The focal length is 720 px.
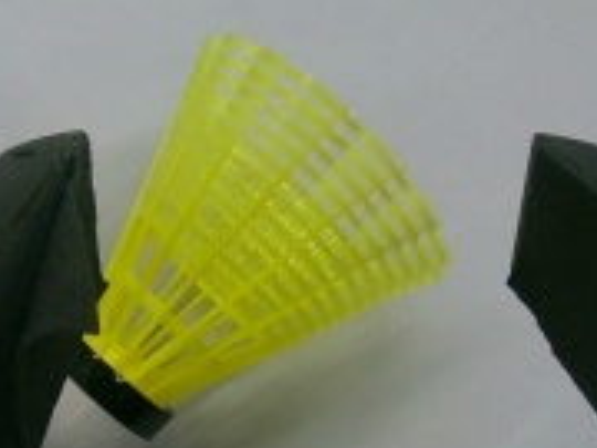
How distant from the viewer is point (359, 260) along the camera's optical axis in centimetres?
12.1

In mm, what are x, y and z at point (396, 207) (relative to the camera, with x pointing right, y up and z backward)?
(16, 3, -117)

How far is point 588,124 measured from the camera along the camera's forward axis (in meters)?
0.21

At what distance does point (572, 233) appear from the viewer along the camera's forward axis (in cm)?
9.6

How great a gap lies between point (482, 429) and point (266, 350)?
0.06 m

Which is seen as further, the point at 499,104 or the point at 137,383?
the point at 499,104

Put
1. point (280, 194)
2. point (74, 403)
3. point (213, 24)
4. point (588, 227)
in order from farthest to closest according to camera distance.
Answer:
1. point (213, 24)
2. point (74, 403)
3. point (280, 194)
4. point (588, 227)

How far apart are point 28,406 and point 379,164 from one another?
6.3 centimetres

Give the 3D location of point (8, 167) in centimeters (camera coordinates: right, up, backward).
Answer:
(-3.9, 0.7, -9.4)

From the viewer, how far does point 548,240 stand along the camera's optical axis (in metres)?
0.10

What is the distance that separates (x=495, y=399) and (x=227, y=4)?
12.7cm

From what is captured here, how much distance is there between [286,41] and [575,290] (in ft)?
0.42

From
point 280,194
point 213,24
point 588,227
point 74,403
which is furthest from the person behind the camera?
point 213,24

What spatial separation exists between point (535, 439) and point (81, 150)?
115mm

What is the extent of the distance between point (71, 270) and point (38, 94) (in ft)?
0.33

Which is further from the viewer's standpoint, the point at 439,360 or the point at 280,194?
the point at 439,360

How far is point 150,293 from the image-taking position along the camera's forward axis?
0.399 feet

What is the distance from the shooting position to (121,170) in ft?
0.56

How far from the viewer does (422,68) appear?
205 mm

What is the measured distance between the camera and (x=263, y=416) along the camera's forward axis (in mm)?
150

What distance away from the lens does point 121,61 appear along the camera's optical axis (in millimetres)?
188

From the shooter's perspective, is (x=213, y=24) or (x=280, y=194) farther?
(x=213, y=24)

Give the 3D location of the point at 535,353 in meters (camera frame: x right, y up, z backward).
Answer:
(0.055, -0.030, -0.168)
